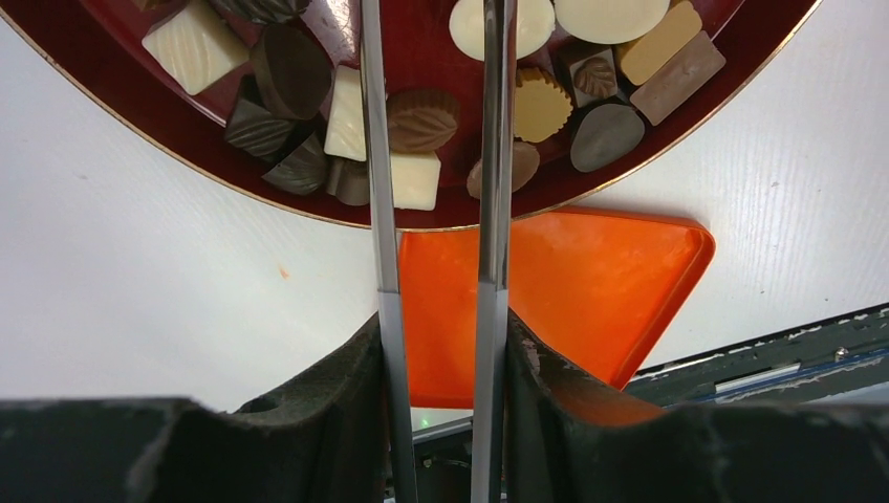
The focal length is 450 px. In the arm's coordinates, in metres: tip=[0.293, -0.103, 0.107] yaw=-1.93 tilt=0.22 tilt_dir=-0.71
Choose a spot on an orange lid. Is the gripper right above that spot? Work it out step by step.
Orange lid: pixel (606, 266)
Going straight down, the gripper lands at: (433, 189)
Gap right in the image: about 0.104 m
Gap up in the image: about -0.069 m
Image right, in the arm's axes = (cos(yaw), sin(yaw)) = (cos(-1.93), sin(-1.93)) = (-0.352, -0.936)
Image up, in the arm's axes = (-sin(yaw), cos(yaw)) = (0.936, -0.352)
Move = gap right * image right + gap up * image up = 0.104 * (-0.352, -0.936) + (-0.069) * (0.936, -0.352) = (-0.101, -0.073) m
Goal = tip + move = (0.293, -0.103) + (-0.101, -0.073) = (0.192, -0.176) m
Distance to move = sqrt((-0.101)^2 + (-0.073)^2) = 0.125 m
Lined up (within 0.02 m)? 0.125 >= 0.02, so no
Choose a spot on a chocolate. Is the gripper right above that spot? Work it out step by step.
Chocolate: pixel (291, 65)
Going straight down, the gripper lands at: (433, 189)
Gap right in the image: about -0.051 m
Gap up in the image: about 0.059 m
Image right, in the arm's axes = (cos(yaw), sin(yaw)) = (cos(-1.93), sin(-1.93)) = (-0.352, -0.936)
Image up, in the arm's axes = (-sin(yaw), cos(yaw)) = (0.936, -0.352)
Move = gap right * image right + gap up * image up = -0.051 * (-0.352, -0.936) + 0.059 * (0.936, -0.352) = (0.073, 0.027) m
Goal = tip + move = (0.293, -0.103) + (0.073, 0.027) = (0.366, -0.076) m
Distance to move = sqrt(0.073^2 + 0.027^2) = 0.078 m
Lined up (within 0.02 m)? 0.078 >= 0.02, so no
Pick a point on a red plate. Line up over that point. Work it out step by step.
Red plate: pixel (87, 31)
Going straight down, the gripper lands at: (433, 189)
Gap right in the image: about -0.123 m
Gap up in the image: about 0.069 m
Image right, in the arm's axes = (cos(yaw), sin(yaw)) = (cos(-1.93), sin(-1.93)) = (-0.352, -0.936)
Image up, in the arm's axes = (-sin(yaw), cos(yaw)) = (0.936, -0.352)
Move = gap right * image right + gap up * image up = -0.123 * (-0.352, -0.936) + 0.069 * (0.936, -0.352) = (0.108, 0.091) m
Goal = tip + move = (0.293, -0.103) + (0.108, 0.091) = (0.401, -0.012) m
Distance to move = sqrt(0.108^2 + 0.091^2) = 0.141 m
Already lined up (within 0.02 m)? 0.141 >= 0.02, so no
